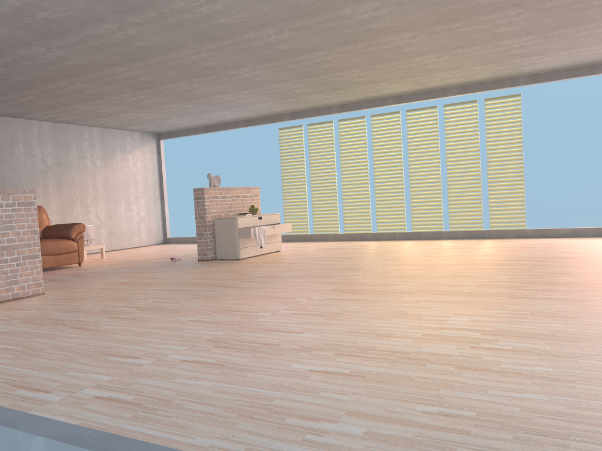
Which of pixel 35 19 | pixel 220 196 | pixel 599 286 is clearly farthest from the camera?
pixel 220 196

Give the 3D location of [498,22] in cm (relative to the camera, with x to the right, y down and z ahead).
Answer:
(201, -206, 529)

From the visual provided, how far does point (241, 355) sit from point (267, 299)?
1.55 meters

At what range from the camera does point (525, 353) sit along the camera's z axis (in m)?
2.46

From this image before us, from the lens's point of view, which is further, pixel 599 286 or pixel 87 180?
pixel 87 180

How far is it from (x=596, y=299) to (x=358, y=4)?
304 cm

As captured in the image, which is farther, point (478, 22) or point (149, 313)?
point (478, 22)

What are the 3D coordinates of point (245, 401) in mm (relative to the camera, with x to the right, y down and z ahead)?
(-221, 701, 2075)

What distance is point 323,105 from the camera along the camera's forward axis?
30.7 feet

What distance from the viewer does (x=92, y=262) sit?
8.40m

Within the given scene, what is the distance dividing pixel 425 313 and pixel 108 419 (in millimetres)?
2117

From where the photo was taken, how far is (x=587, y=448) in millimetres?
1542

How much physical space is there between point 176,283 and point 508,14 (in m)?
4.27

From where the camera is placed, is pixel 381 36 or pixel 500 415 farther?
pixel 381 36

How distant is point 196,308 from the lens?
406cm

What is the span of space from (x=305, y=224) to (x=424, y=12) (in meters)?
5.59

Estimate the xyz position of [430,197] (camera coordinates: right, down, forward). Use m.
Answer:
(2.17, -0.47, 8.77)

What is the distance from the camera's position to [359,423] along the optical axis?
5.93ft

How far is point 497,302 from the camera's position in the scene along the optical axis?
3602mm

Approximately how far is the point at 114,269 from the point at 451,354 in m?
5.71

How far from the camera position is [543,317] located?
3107 millimetres

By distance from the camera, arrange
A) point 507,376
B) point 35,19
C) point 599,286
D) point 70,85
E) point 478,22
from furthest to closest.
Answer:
point 70,85, point 478,22, point 35,19, point 599,286, point 507,376

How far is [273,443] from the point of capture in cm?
170
